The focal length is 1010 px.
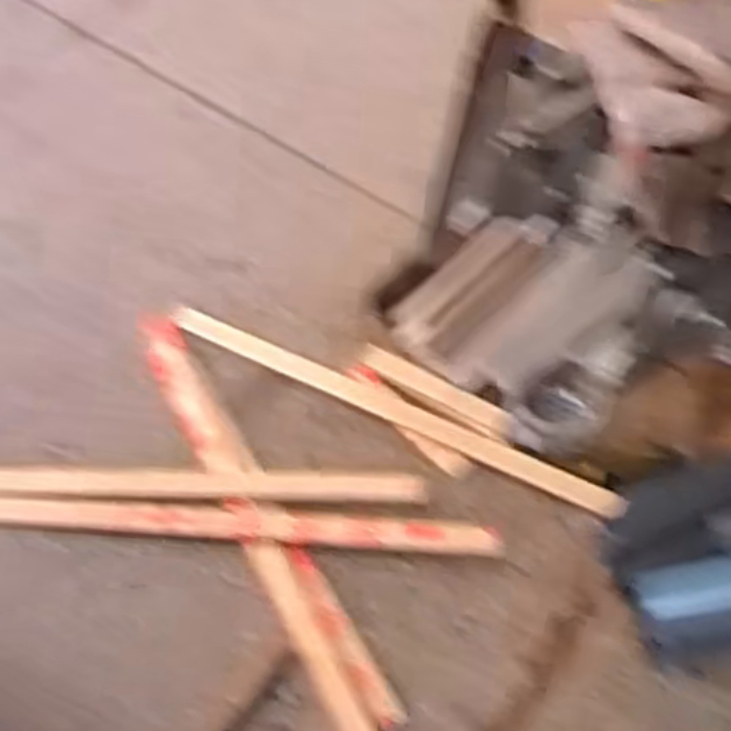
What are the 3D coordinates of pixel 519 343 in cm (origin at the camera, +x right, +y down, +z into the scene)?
(20.3, -2.6, 131.6)

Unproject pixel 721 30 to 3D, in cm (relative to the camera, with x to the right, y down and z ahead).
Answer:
(38.9, -35.9, 111.2)

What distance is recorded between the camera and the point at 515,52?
49.03 inches

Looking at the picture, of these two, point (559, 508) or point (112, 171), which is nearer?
point (559, 508)

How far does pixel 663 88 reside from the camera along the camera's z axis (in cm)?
103.9

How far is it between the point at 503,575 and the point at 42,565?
0.543 metres

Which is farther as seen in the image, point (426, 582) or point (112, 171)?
point (112, 171)

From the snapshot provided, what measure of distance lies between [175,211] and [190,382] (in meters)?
0.299

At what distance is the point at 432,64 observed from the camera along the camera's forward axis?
66.68 inches

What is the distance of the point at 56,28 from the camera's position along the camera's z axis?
1.722m

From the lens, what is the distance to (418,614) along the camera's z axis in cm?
117.4

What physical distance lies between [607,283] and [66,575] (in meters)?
0.750

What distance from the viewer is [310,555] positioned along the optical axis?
3.989 ft

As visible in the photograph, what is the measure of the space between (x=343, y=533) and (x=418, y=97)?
76.0cm

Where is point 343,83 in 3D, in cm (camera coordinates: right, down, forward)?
(-2.5, -43.1, 167.6)

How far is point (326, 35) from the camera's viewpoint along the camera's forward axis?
1741 mm

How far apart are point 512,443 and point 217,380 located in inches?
15.53

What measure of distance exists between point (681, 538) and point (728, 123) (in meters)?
0.474

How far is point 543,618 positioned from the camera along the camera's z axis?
115.1cm

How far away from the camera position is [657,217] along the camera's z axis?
975 millimetres
